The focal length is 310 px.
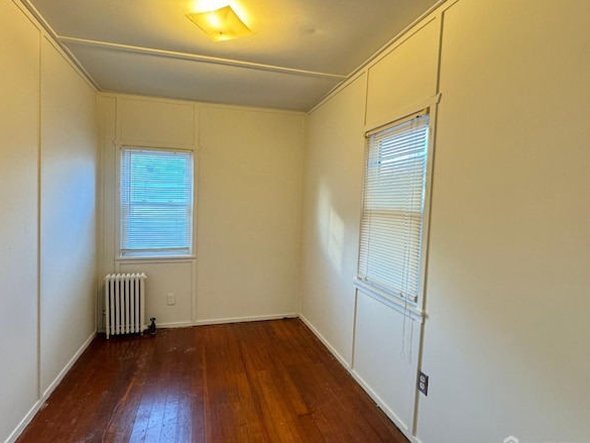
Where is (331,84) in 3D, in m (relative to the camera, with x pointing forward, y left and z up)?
(3.05, -0.35, 1.34)

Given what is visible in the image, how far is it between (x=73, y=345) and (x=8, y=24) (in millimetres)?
2462

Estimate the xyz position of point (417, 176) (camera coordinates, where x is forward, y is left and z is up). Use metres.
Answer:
(2.04, -0.79, 0.30)

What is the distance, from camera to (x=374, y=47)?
235 cm

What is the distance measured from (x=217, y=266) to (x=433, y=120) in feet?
9.32

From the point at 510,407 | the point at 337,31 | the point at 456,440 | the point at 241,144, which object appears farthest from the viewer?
the point at 241,144

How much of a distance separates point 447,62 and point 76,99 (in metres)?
2.95

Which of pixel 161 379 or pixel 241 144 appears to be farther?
pixel 241 144

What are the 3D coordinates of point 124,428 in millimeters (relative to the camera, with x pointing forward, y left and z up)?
(1979, 1118, -1354)

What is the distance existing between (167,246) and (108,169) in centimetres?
106

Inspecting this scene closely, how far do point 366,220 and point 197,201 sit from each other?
2047 millimetres

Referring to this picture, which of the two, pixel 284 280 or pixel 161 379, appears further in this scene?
pixel 284 280

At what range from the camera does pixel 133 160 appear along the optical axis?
3423 millimetres

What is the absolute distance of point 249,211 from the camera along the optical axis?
12.6ft

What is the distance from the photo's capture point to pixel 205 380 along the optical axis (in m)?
2.57

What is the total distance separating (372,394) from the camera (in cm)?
242

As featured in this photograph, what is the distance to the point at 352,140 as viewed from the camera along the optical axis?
284 centimetres

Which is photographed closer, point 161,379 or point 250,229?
point 161,379

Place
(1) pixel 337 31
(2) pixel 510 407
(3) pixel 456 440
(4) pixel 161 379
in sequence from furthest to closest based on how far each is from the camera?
1. (4) pixel 161 379
2. (1) pixel 337 31
3. (3) pixel 456 440
4. (2) pixel 510 407

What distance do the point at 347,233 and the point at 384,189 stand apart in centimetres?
68

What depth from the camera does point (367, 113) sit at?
2591 millimetres

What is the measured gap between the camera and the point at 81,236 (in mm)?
2855

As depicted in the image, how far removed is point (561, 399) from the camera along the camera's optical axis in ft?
3.96
